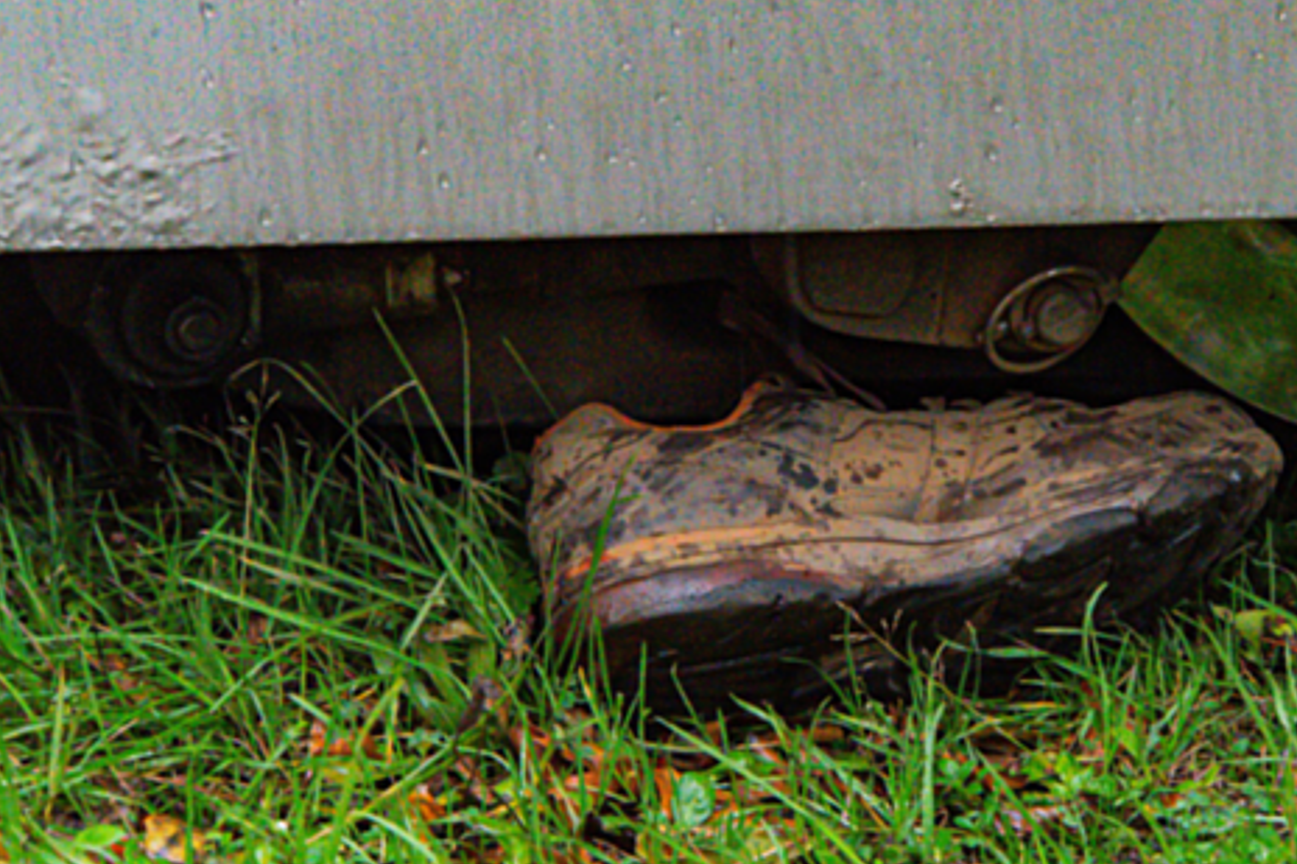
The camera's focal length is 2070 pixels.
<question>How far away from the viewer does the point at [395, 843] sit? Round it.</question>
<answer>The depth is 0.73 meters.</answer>
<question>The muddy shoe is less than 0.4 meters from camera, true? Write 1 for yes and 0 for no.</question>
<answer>0</answer>
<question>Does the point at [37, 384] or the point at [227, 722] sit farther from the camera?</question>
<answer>The point at [37, 384] is deeper.</answer>
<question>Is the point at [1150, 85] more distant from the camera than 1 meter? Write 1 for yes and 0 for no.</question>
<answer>0</answer>
